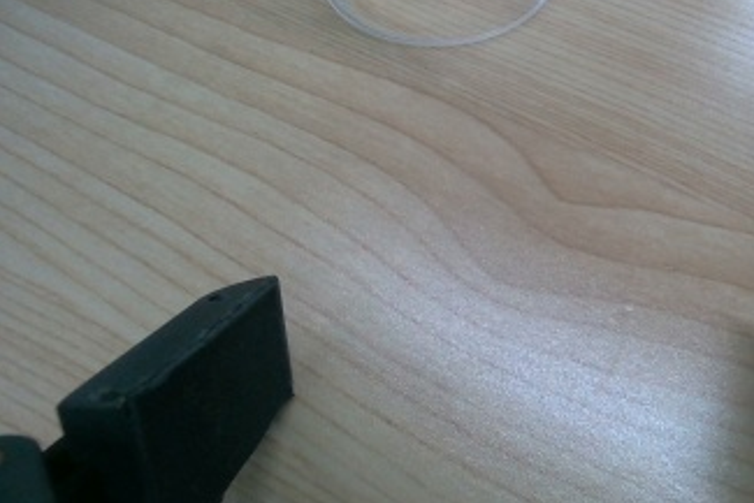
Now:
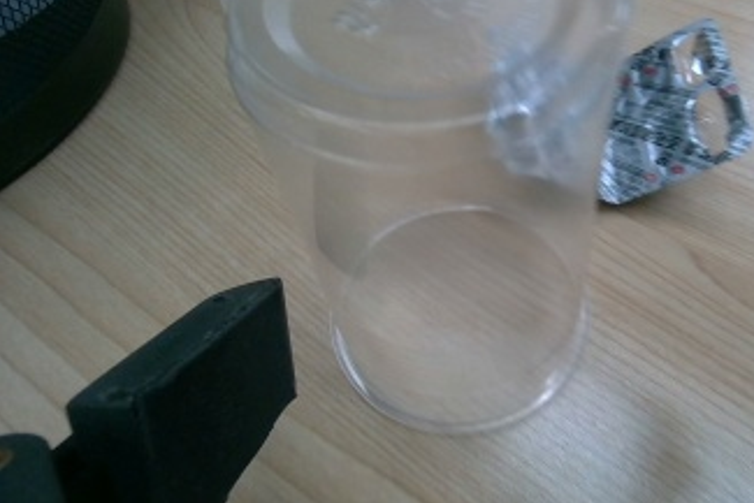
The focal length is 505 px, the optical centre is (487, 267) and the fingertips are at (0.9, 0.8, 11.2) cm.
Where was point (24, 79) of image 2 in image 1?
out of view
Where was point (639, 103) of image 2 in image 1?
out of view
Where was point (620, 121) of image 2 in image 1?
out of view
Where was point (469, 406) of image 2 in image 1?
[453, 30]
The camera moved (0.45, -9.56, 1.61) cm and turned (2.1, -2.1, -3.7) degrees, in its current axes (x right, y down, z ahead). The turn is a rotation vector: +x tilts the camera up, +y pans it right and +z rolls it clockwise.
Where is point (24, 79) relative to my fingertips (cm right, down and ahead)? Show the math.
Match in image 1: out of view, so can't triangulate
Depth by eye ~ 16.3 cm
Right of the camera ~ -15.1 cm
Down from the camera ~ -6.1 cm
Offset = (right, down, depth) - fingertips = (-15.1, -6.1, 16.3) - (0.9, 0.8, 11.2) = (-16.0, -6.9, 5.1) cm
Would the fingertips close on that exact spot? no
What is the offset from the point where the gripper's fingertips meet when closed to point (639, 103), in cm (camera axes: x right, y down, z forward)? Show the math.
Match in image 1: out of view, so can't triangulate
Depth by eye ~ 16.4 cm
Right of the camera = (x - centre x) * depth / focal length = (639 - 487) * 16.4 / 505 = 4.9 cm
Down from the camera = (y - centre y) * depth / focal length = (103 - 267) * 16.4 / 505 = -5.3 cm
Offset = (right, down, depth) - fingertips = (4.9, -5.3, 16.4) - (0.9, 0.8, 11.2) = (4.0, -6.1, 5.2) cm
Would the fingertips close on that exact spot? no
